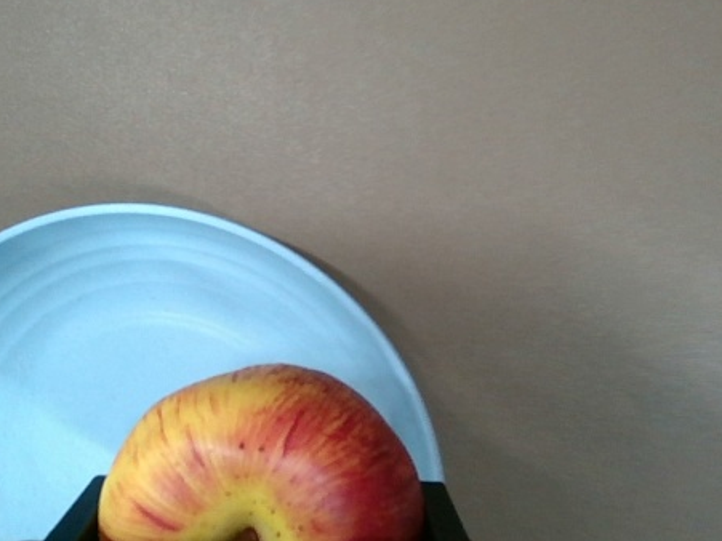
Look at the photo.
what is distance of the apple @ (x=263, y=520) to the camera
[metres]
0.114

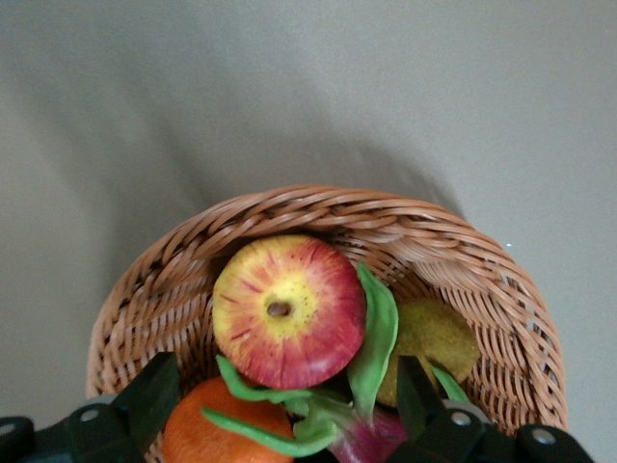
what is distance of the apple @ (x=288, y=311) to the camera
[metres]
0.158

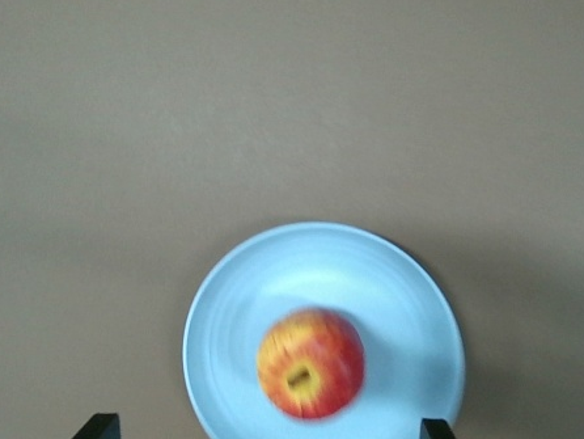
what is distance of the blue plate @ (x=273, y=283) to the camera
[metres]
0.375

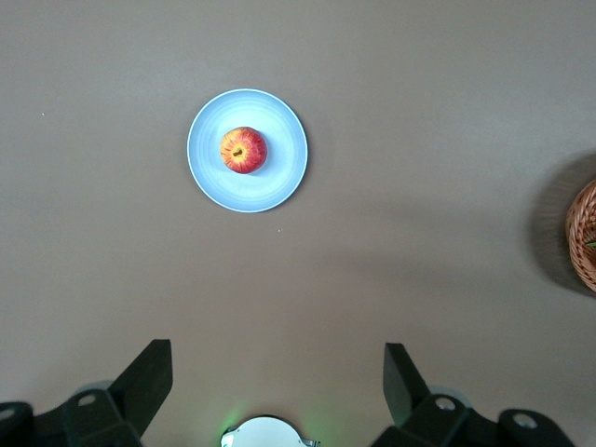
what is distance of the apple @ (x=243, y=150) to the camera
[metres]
0.557

